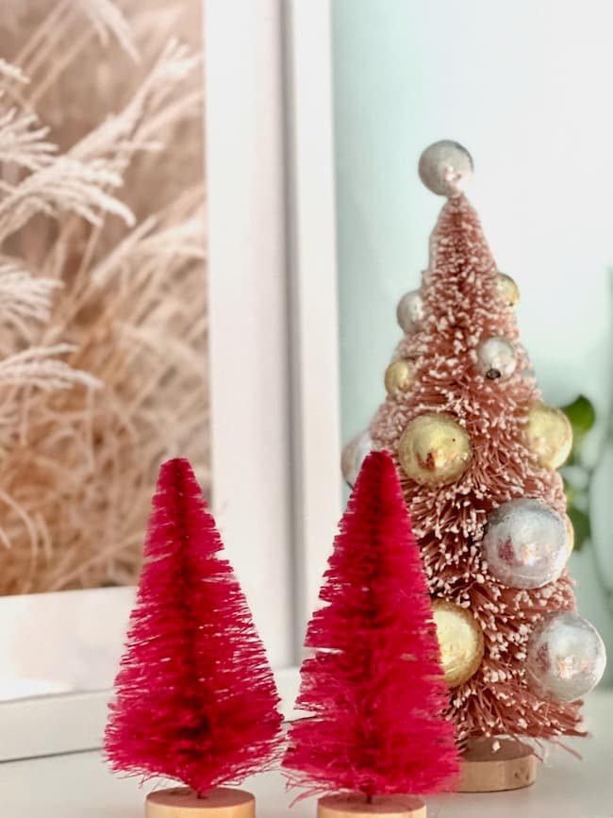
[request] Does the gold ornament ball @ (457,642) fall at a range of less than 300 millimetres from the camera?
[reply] no
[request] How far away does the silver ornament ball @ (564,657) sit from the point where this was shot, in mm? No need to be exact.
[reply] approximately 594 millimetres
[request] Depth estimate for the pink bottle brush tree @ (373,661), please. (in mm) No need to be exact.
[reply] approximately 531 millimetres
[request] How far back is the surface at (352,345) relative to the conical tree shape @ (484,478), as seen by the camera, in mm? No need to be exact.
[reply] approximately 175 millimetres
